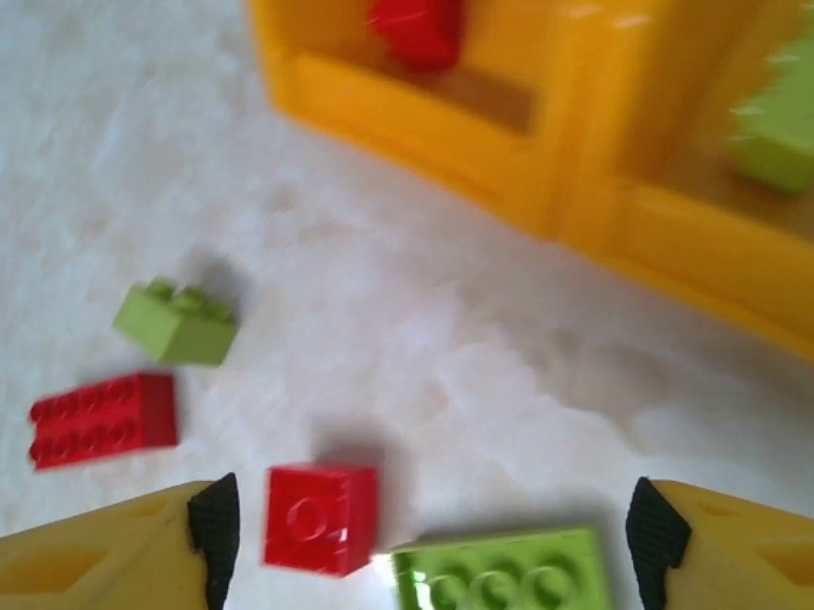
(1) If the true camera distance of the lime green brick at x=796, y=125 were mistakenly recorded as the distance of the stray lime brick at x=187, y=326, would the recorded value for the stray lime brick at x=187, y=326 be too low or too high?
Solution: too low
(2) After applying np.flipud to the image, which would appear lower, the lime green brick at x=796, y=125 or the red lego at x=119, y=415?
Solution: the lime green brick
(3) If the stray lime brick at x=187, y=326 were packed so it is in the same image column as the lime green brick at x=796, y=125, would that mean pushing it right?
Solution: yes
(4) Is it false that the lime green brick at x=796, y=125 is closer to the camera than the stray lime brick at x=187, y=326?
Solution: no
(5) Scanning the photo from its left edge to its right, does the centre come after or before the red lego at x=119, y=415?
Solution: after
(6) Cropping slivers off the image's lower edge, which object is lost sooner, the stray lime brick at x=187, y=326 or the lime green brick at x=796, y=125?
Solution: the stray lime brick
